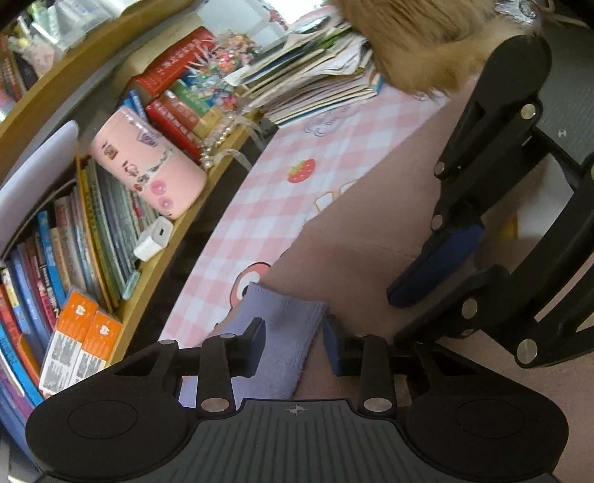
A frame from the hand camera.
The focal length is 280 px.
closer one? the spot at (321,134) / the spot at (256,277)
The spot at (256,277) is the nearer one.
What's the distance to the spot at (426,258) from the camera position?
That's 104 mm.
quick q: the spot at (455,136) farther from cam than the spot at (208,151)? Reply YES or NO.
NO
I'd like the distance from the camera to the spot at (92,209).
297 mm or so.
